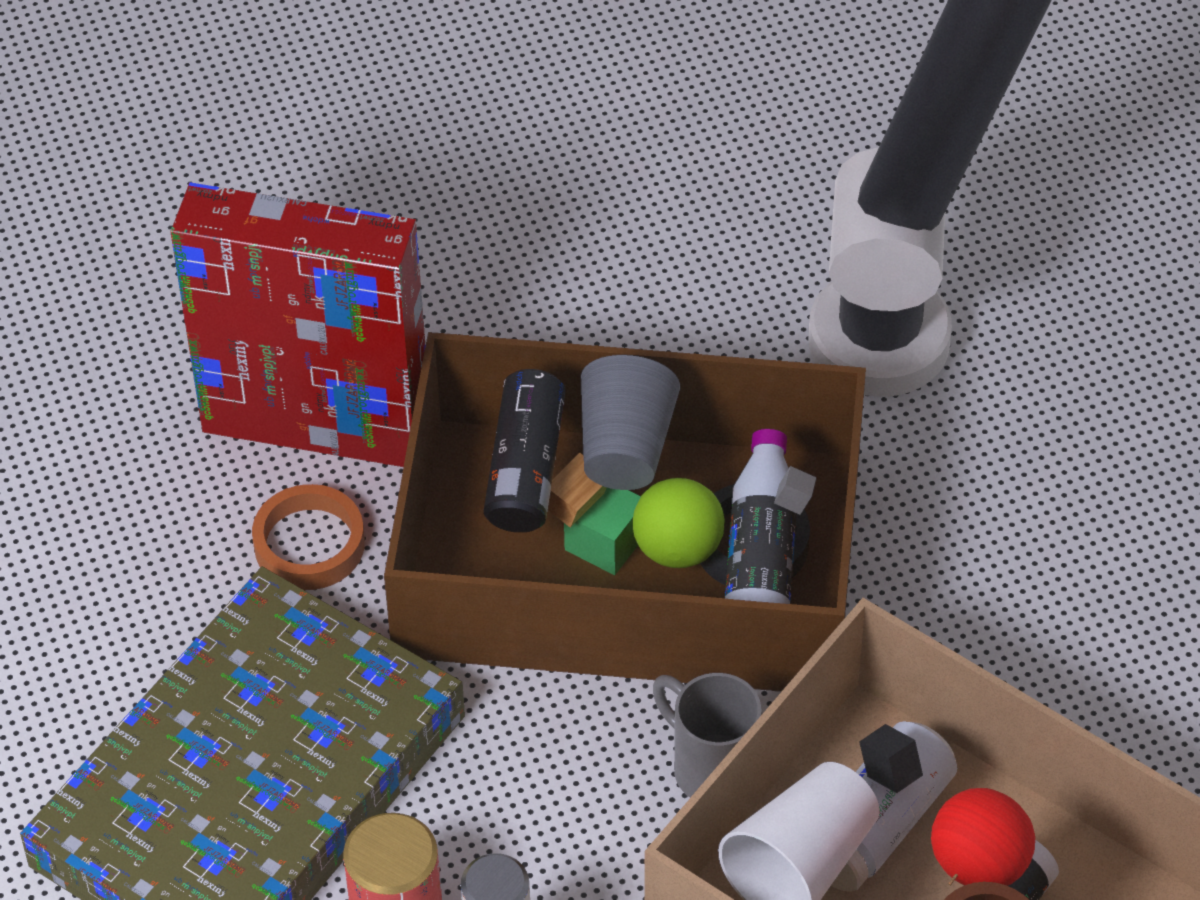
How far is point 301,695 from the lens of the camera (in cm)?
300.3

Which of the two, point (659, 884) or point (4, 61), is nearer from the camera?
point (659, 884)

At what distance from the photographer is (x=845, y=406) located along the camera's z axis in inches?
124.31

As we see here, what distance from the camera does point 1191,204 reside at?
3.389 m

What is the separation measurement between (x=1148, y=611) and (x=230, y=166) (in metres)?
0.967

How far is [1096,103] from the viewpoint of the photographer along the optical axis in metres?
3.467

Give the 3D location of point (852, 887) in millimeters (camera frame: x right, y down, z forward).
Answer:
(203, 352, 2921)

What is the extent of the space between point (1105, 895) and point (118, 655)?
85.4 centimetres

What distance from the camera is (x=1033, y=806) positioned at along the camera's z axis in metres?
2.991

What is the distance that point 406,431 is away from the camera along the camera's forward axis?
316.8cm

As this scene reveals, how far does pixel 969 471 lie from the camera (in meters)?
3.204

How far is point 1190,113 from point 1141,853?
828 millimetres

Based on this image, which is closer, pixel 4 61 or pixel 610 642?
pixel 610 642

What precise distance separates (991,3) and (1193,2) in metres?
0.717

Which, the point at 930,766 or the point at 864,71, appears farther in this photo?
the point at 864,71

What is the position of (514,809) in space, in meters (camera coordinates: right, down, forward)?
(-0.071, 0.297, 2.998)

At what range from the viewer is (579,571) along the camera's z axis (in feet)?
10.298
